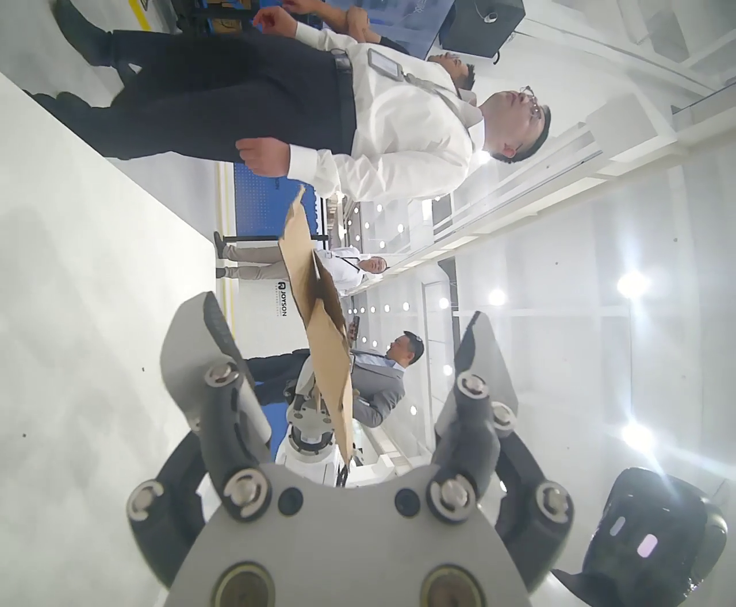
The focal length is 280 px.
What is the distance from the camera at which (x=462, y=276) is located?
5603mm

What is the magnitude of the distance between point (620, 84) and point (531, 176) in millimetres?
1451

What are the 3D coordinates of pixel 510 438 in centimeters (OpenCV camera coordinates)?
(4.6, 3.8, 7.8)

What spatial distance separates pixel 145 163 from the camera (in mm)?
1468

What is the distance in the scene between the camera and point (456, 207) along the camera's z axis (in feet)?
17.424

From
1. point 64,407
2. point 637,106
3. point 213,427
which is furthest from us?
point 637,106

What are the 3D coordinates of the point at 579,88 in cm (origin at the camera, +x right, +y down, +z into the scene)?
(270.3, -260.8, 297.0)

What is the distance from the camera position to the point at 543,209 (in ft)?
14.135

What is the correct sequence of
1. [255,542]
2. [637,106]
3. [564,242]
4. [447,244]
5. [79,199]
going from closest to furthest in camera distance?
[255,542] → [79,199] → [637,106] → [564,242] → [447,244]

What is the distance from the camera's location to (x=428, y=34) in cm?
174.3

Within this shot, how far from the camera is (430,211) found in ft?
19.258

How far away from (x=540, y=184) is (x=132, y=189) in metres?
5.107

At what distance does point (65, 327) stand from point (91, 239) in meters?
0.099

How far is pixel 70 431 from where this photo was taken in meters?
0.241

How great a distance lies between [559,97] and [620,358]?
3323 mm

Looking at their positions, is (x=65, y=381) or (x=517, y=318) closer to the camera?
(x=65, y=381)

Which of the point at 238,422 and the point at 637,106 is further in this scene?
the point at 637,106

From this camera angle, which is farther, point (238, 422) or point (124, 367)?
point (124, 367)

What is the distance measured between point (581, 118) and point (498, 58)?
1.260m

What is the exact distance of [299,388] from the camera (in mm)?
376

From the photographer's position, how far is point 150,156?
1527mm

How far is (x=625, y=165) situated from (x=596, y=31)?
1.620 metres

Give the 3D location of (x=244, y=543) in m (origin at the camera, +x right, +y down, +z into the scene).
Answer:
(-0.021, 0.045, 0.051)
